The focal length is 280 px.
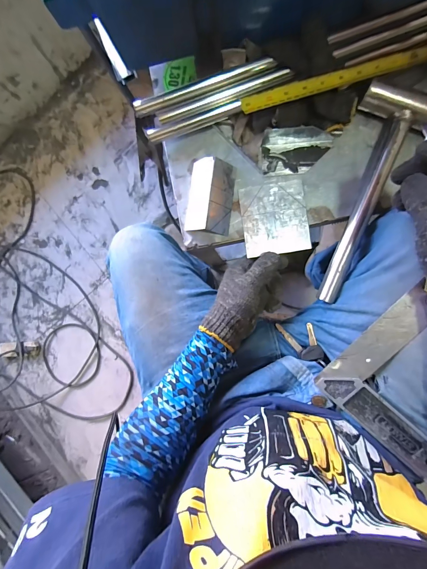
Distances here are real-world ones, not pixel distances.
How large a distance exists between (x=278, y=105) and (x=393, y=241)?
0.730ft

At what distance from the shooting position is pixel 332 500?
25.6cm

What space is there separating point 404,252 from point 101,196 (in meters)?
0.914

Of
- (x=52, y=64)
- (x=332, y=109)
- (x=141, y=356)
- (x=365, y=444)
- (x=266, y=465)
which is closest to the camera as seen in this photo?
(x=266, y=465)

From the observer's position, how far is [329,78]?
1.183ft

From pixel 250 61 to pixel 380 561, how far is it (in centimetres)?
49.0

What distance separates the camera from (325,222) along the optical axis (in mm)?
408

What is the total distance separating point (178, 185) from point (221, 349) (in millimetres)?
246

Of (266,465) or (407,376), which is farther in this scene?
(407,376)

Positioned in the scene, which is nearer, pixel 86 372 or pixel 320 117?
pixel 320 117

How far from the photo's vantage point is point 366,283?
364 mm

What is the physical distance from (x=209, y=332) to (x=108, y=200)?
2.521 feet

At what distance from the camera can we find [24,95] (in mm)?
898

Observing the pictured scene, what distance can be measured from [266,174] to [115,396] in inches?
34.18

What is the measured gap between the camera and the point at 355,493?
27.0 centimetres

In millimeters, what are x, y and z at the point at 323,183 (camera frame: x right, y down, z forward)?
(156, -144, 402)

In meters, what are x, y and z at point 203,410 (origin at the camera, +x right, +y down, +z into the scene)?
(-0.014, 0.167, 0.377)

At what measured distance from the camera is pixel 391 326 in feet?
1.120

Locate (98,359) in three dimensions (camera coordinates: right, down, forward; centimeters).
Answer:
(-39.5, 25.9, 97.6)

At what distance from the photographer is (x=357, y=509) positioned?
0.851ft

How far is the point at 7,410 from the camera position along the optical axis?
99.6 centimetres

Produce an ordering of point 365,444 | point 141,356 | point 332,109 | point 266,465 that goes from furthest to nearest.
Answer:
point 141,356
point 332,109
point 365,444
point 266,465

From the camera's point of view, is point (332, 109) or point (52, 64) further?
point (52, 64)
